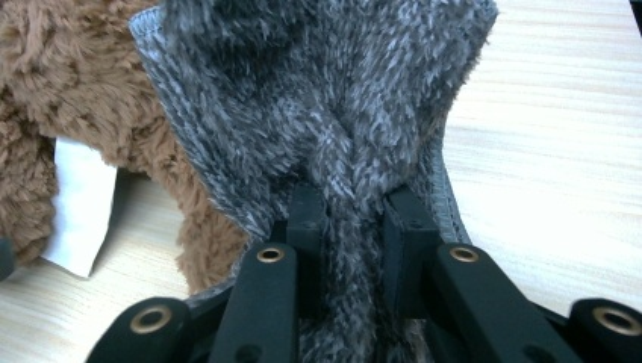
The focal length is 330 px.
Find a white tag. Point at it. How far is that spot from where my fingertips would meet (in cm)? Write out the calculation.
Where the fingertips would meet: at (346, 200), depth ≈ 11.2 cm
White tag: at (85, 176), depth ≈ 18.2 cm
Forward = object depth − fingertip depth = 18.2 − 11.2 = 7.0 cm
Right of the fingertips ≈ -13.9 cm
Down from the fingertips ≈ -0.9 cm
Distance = √(forward² + right² + down²) = √(7.0² + (-13.9)² + (-0.9)²) = 15.6 cm
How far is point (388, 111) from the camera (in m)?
0.089
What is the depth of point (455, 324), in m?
0.061
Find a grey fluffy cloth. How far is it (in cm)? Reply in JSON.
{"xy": [308, 86], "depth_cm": 9.6}
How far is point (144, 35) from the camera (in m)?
0.080
